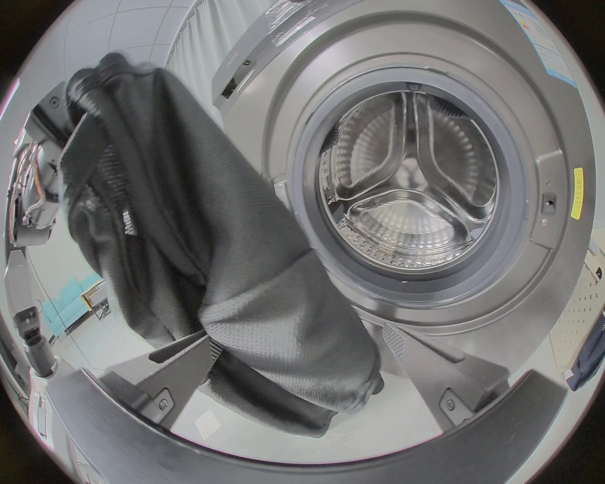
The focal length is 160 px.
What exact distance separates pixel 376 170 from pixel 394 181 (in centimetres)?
6.4

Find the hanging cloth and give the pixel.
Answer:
(208, 240)

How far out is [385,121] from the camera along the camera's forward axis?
35.3cm

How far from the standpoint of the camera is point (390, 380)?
13.08 inches

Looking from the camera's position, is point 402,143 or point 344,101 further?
point 402,143

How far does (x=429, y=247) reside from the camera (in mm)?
409

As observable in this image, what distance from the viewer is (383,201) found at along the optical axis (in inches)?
18.17

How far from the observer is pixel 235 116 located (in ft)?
0.865

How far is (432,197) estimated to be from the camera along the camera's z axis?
0.362 metres

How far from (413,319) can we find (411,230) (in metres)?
0.294

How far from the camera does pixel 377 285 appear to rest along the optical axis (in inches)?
10.54

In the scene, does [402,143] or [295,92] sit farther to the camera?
[402,143]

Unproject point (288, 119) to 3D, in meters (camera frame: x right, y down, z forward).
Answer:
(-0.024, -0.191, 0.217)

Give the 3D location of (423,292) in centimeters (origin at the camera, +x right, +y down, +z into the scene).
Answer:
(18.6, 7.8, 21.1)

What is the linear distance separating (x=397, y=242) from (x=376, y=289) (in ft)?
0.893

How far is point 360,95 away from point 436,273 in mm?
294

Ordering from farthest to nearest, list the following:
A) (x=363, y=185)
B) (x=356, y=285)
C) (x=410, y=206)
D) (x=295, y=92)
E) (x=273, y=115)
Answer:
(x=363, y=185) → (x=410, y=206) → (x=356, y=285) → (x=273, y=115) → (x=295, y=92)

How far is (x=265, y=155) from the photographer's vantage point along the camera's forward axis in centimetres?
27.8
